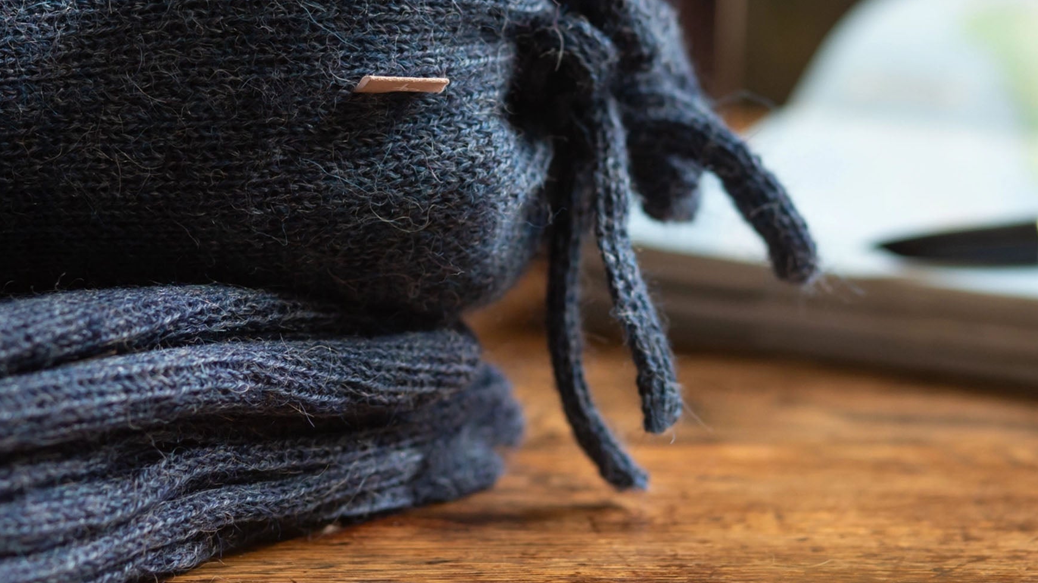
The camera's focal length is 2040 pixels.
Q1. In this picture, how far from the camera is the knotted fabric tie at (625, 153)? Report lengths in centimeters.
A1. 44.8 centimeters

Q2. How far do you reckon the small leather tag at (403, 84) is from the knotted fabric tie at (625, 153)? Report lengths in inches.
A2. 2.4 inches

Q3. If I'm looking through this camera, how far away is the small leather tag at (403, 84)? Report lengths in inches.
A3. 16.3 inches

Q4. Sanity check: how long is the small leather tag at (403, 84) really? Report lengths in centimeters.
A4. 1.9 centimeters

